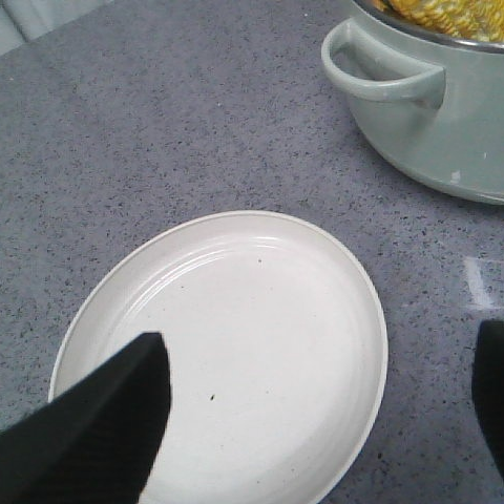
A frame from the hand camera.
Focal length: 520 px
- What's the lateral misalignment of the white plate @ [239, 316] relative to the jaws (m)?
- Left by 0.049m.
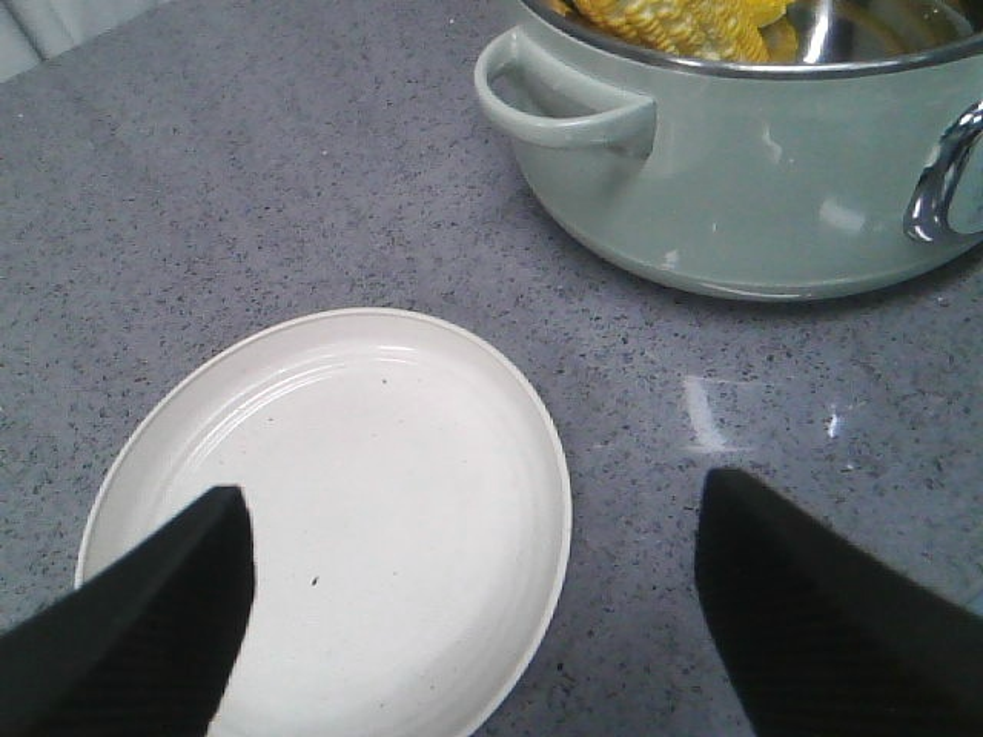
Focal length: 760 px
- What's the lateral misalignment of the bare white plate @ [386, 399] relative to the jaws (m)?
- Left by 0.037m.
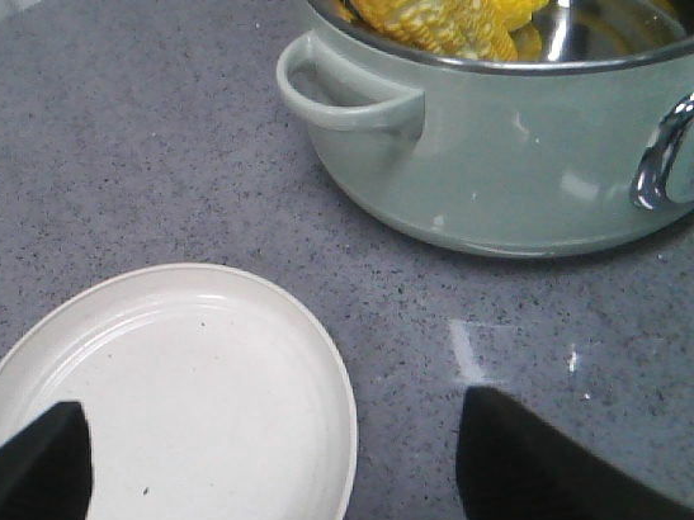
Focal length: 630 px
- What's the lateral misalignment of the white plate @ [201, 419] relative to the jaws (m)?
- Left by 0.034m.
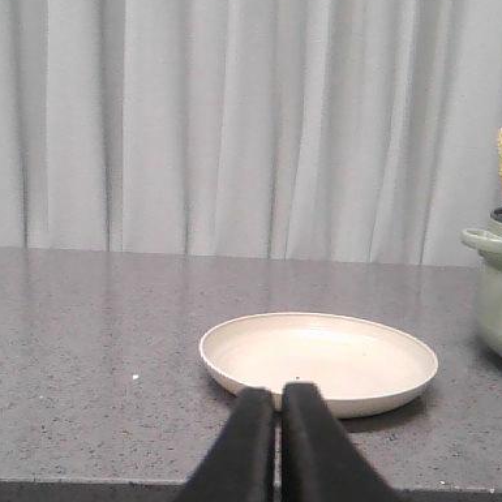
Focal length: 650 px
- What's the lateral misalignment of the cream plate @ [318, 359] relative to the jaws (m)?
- Right by 0.044m.
